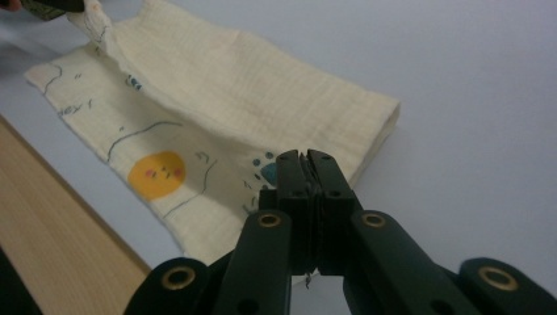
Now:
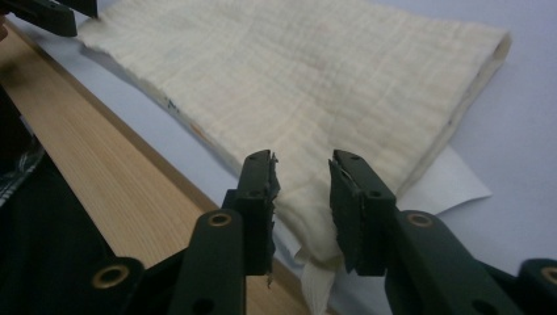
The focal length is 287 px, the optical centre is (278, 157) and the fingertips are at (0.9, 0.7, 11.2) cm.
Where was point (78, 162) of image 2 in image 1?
[7, 212]
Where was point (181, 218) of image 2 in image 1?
[114, 271]
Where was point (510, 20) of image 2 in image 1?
[400, 96]
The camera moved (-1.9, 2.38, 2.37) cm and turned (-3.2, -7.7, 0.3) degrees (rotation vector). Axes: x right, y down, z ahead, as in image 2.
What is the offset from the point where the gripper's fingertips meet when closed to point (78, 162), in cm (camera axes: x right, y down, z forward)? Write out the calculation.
Same point in image 1: (7, 212)
Lens distortion: small
Corrected for the turn = (7, 212) rotated by (3.2, 7.7, -0.3) degrees = (74, 192)
Disparity in y = 192 - 162 = 30 px
Pixels from centre = 192 - 157 = 35 px
Depth = (focal length * move down - pixels from centre * move ahead) / disparity = (287 * 2.38 - 35 * 2.37) / 30 = (683.06 - 82.95) / 30 = 600.11 / 30 = 20.0 cm
Right of the camera ~ -14.1 cm
Down from the camera ~ 0.4 cm
From the fingertips = (right, down, depth) - fingertips = (-14.1, 0.4, 20.0) - (0.9, 0.7, 11.2) = (-15.0, -0.3, 8.8) cm
Between the fingers? no
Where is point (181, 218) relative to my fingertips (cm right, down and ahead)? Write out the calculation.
Same point in image 1: (114, 271)
Lens distortion: small
Corrected for the turn = (114, 271) rotated by (3.2, 7.7, -0.3) degrees = (165, 247)
Disparity in y = 247 - 218 = 29 px
Pixels from centre = 247 - 157 = 90 px
Depth = (focal length * move down - pixels from centre * move ahead) / disparity = (287 * 2.38 - 90 * 2.37) / 29 = (683.06 - 213.3) / 29 = 469.76 / 29 = 16.2 cm
Right of the camera = (x - centre x) * depth / focal length = (181 - 278) * 16.2 / 287 = -5.5 cm
Down from the camera = (y - centre y) * depth / focal length = (218 - 157) * 16.2 / 287 = 3.4 cm
From the fingertips = (right, down, depth) - fingertips = (-5.5, 3.4, 16.2) - (0.9, 0.7, 11.2) = (-6.4, 2.7, 5.0) cm
Between the fingers? no
